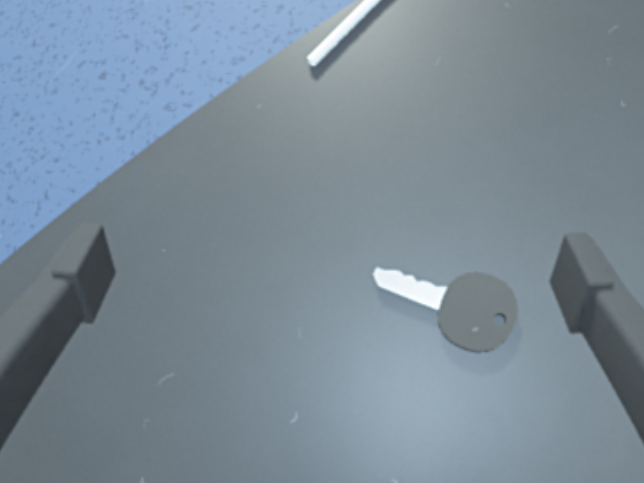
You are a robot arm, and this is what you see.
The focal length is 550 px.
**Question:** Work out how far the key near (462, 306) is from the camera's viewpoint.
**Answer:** Approximately 0.167 m

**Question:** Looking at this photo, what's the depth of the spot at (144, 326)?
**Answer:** Approximately 0.187 m

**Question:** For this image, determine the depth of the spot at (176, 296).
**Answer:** Approximately 0.189 m

